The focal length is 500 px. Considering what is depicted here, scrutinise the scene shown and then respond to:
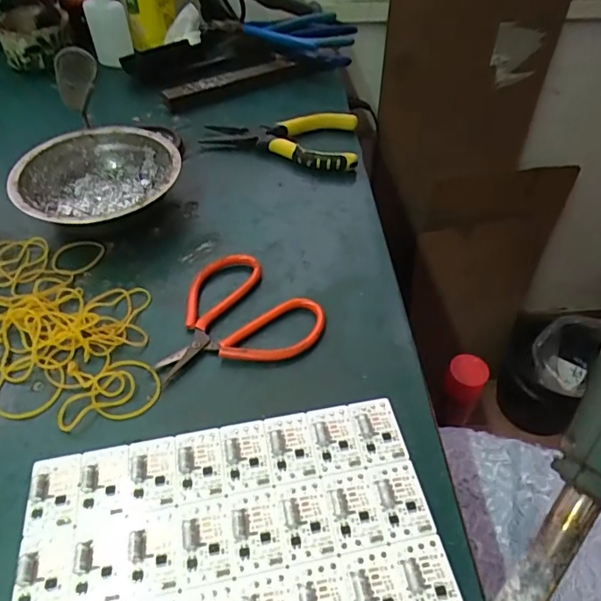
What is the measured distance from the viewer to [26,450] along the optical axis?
0.28m

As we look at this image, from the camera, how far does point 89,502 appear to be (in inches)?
10.24

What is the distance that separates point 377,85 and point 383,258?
43.1cm

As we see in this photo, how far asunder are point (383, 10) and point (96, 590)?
61.9cm

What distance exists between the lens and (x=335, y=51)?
1.713 ft

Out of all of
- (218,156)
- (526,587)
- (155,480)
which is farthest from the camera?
(218,156)

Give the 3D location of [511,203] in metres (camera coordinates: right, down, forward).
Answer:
(0.353, -0.161, 0.830)

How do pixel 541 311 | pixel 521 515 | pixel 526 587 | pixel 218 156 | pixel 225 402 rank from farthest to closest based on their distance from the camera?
pixel 541 311 > pixel 218 156 > pixel 521 515 > pixel 225 402 > pixel 526 587

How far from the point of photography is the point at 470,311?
986 mm

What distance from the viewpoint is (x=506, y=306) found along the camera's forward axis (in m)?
0.99

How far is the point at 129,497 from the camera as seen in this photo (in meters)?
0.26

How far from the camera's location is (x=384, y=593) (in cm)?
23.3

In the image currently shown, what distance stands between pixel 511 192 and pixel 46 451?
763 mm

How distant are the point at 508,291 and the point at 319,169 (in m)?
0.66

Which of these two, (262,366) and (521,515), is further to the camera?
(521,515)

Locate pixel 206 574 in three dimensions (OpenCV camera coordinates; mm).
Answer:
(-45, 130, 237)

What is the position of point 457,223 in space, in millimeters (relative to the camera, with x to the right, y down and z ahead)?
(260, -128, 825)

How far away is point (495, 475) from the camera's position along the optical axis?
40.6cm

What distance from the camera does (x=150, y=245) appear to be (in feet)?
1.29

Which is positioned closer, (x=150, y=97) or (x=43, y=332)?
(x=43, y=332)

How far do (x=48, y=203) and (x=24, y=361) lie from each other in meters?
0.15

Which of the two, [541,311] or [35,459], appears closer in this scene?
[35,459]

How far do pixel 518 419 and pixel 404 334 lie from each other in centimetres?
85.5
